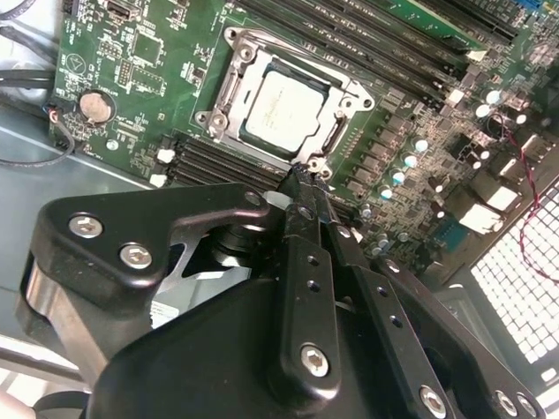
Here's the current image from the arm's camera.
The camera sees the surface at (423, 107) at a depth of 225 mm.
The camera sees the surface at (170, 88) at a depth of 225 mm.
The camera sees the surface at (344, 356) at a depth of 75 mm.
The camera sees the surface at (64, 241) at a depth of 66 mm.
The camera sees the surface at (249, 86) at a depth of 216 mm.
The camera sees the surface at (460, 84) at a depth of 201 mm.
